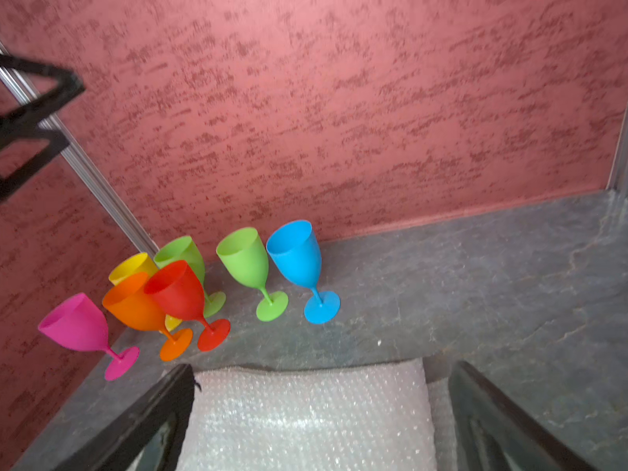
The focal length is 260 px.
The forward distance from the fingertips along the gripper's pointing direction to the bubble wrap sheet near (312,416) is 0.14 m.
